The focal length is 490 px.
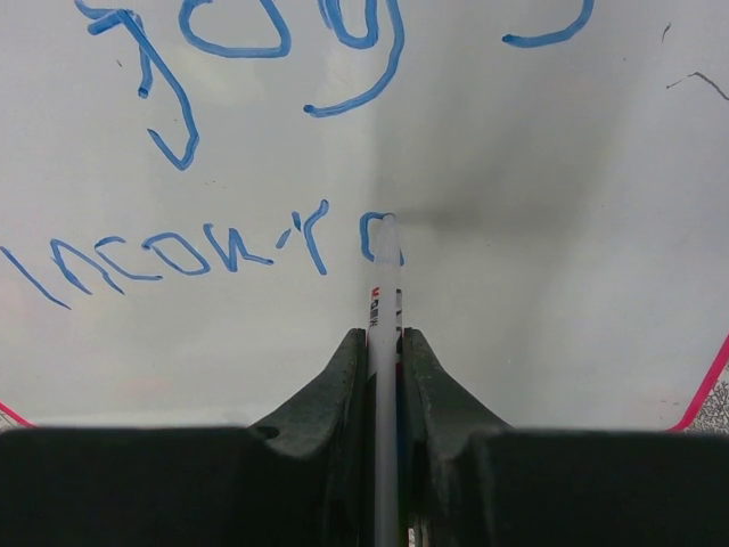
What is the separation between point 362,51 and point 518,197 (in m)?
0.07

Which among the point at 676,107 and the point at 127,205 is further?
the point at 127,205

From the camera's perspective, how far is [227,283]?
216 mm

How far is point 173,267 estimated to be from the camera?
0.21 meters

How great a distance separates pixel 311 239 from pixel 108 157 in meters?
0.08

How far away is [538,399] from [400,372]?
0.17 m

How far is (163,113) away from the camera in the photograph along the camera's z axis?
0.16 m

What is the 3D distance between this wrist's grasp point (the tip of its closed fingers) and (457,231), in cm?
5.4

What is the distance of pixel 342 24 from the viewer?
0.14 metres

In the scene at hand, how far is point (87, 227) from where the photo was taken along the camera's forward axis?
206 mm

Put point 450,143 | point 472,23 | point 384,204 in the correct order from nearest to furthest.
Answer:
1. point 472,23
2. point 450,143
3. point 384,204

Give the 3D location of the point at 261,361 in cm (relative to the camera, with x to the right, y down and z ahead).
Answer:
(-5.2, 4.5, 25.4)

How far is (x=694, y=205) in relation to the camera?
158 millimetres

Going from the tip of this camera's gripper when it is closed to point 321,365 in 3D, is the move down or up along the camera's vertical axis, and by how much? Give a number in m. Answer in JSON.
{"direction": "down", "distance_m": 0.026}

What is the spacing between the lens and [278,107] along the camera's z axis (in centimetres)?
15.6

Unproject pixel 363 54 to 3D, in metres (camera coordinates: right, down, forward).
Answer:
(0.000, -0.062, 0.140)

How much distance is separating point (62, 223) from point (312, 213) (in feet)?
0.35

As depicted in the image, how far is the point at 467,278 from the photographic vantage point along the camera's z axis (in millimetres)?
194

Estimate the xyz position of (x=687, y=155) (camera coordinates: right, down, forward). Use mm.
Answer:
(100, -36, 146)

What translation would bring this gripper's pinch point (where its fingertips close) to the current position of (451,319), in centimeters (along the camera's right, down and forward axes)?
(3.2, 0.0, 6.3)

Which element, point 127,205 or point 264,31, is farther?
point 127,205

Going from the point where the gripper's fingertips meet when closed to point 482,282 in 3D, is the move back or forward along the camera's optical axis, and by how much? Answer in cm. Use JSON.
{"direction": "forward", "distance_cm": 4.5}

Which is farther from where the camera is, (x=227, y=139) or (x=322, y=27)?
(x=227, y=139)

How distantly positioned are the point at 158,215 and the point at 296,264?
5.6 cm

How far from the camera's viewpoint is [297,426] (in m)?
0.07

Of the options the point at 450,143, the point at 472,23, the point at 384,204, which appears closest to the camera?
the point at 472,23

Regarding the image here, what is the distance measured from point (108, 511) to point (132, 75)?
15.8 cm
